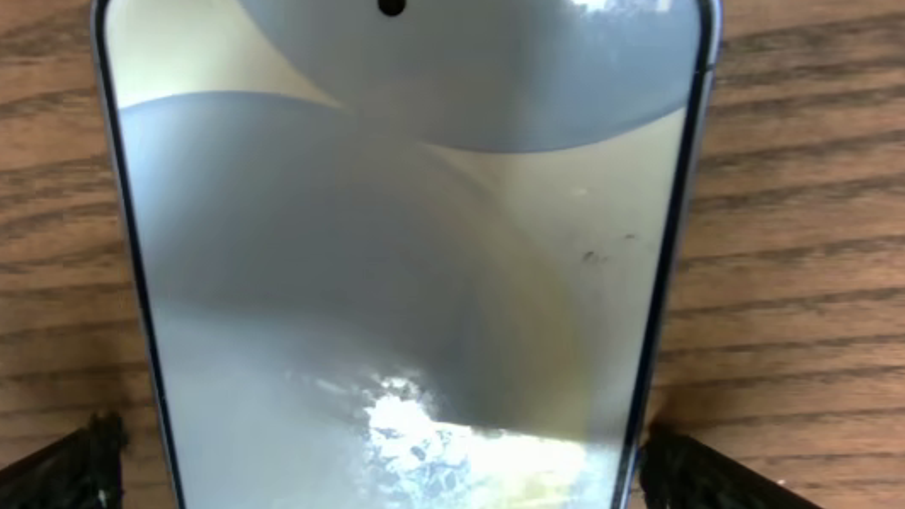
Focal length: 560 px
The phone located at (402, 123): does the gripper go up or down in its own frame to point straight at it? up
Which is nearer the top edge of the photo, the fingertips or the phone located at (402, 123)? the phone located at (402, 123)
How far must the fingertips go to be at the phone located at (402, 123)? 5.6 cm
